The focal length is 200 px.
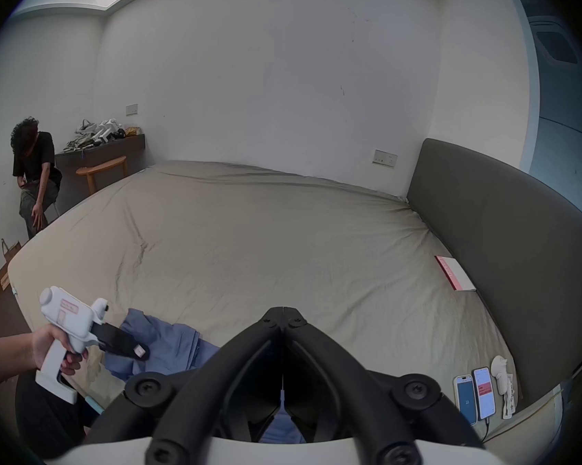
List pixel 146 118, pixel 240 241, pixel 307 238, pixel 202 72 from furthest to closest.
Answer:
pixel 146 118, pixel 202 72, pixel 307 238, pixel 240 241

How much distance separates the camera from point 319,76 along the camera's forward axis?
3.256 feet

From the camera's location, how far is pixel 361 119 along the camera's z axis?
3.654 ft

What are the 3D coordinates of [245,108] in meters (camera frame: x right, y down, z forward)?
(-0.310, -0.860, 1.155)

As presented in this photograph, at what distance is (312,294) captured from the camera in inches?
19.65

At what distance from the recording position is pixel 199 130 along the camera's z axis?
4.125ft

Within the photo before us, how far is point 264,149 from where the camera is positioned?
130.3 cm

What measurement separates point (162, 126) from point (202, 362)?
1746 mm

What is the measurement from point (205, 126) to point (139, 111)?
772 millimetres

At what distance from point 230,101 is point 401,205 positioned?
1396 mm

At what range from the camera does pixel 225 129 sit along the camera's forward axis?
4.083 ft

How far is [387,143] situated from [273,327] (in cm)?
144.7

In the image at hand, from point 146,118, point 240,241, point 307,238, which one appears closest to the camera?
point 240,241

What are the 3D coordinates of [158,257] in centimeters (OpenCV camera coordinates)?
(-40.5, 7.9, 50.6)

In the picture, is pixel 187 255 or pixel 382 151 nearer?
pixel 187 255

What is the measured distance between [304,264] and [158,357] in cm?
46.3

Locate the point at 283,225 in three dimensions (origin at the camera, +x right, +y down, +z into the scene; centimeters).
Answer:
(-2.8, -2.7, 76.3)

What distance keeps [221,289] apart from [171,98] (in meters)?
1.580

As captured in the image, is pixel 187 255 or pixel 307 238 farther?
pixel 307 238

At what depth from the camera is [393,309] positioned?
478mm

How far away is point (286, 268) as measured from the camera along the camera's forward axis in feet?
1.863

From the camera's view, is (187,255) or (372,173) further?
(372,173)

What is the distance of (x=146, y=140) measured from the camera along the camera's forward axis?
131.6cm
